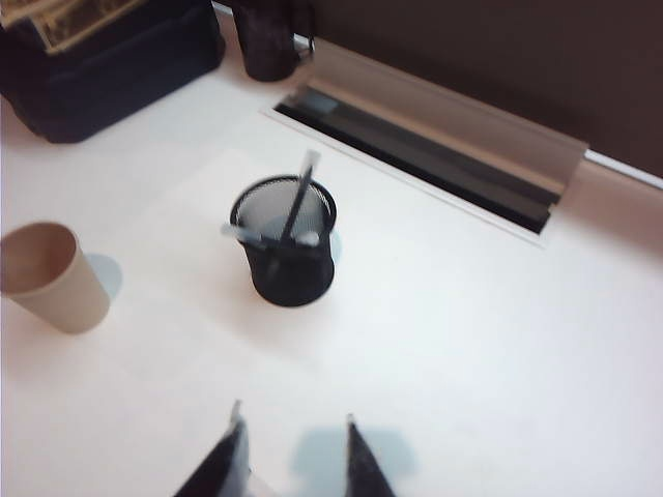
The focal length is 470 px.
| jaw tips to the beige paper cup forward along the gripper's pointing direction | 29 centimeters |
| gripper lateral delta to the beige paper cup | Left: 26 centimeters |
